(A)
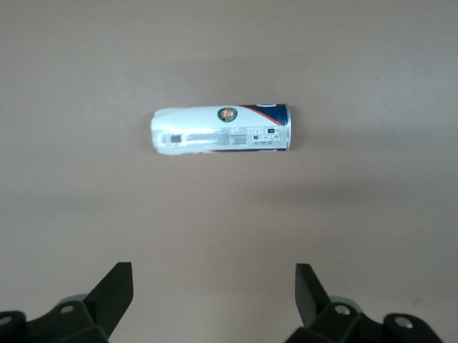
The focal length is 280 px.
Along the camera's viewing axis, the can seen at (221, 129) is 409 millimeters out.
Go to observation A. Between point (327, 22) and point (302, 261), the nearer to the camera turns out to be point (327, 22).
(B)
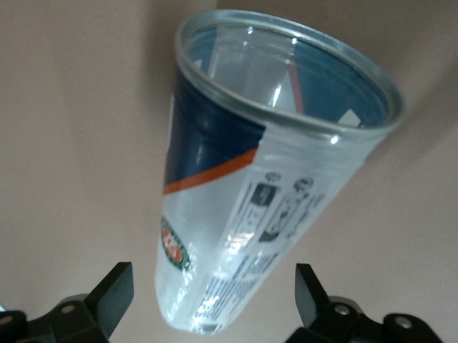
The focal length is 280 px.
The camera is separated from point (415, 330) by 92 millimeters.
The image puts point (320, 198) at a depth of 88 millimeters.
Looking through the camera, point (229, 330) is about 393 millimeters away.
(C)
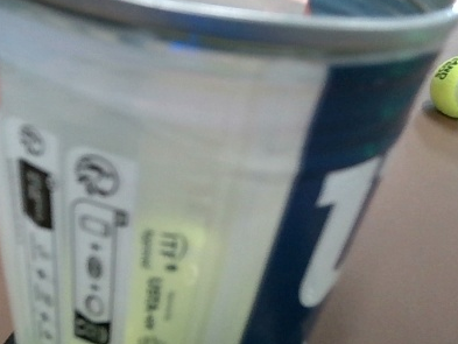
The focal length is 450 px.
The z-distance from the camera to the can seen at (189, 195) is 72 millimeters.
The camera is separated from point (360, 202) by 85 millimeters.
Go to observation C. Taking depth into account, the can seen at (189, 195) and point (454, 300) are 304 millimeters apart.
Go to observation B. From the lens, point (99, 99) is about 161 millimeters away.
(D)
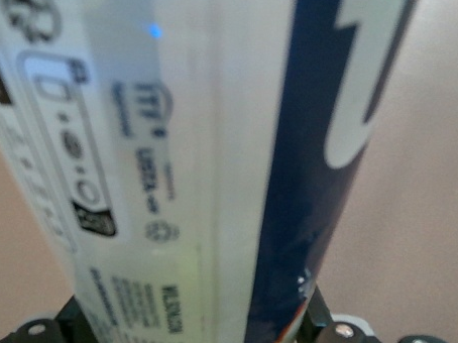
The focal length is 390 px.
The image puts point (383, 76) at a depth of 66 millimeters.
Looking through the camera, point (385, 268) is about 243 millimeters away.
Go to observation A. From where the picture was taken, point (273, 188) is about 499 millimeters away.
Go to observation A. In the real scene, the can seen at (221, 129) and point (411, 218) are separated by 386 millimeters, point to point.
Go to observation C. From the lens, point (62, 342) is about 87 millimeters away.
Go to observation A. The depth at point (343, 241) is 514 millimeters.
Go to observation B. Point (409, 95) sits 127 millimeters from the camera.
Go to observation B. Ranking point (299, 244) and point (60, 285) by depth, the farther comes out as point (60, 285).
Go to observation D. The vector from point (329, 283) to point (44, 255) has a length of 168 millimeters.
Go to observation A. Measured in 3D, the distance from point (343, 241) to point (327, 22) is 379 millimeters.
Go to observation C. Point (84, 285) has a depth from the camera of 79 millimeters.
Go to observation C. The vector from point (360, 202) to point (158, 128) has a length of 41 millimeters.
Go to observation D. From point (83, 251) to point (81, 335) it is 69 millimeters.
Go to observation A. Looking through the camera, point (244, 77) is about 464 millimeters away.
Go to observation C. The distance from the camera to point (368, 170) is 80 millimeters.
